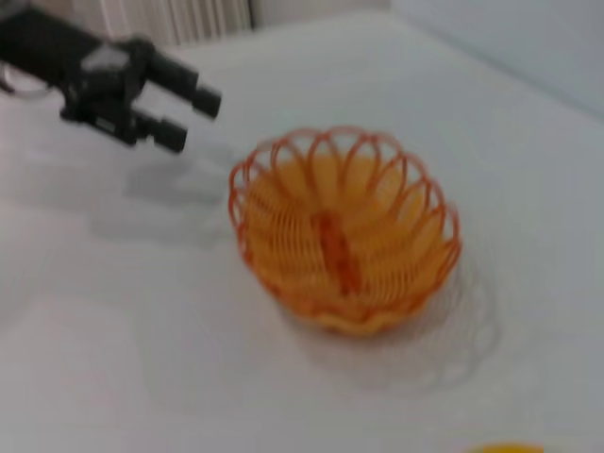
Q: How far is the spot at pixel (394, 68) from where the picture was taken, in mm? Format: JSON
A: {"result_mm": 581}
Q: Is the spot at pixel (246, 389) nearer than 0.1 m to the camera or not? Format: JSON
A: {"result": false}
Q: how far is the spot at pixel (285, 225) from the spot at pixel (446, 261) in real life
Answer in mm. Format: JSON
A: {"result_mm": 114}
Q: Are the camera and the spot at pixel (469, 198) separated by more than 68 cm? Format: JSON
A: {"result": false}
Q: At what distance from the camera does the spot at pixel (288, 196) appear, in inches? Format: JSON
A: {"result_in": 15.3}
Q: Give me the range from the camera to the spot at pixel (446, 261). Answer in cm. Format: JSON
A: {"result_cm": 29.8}
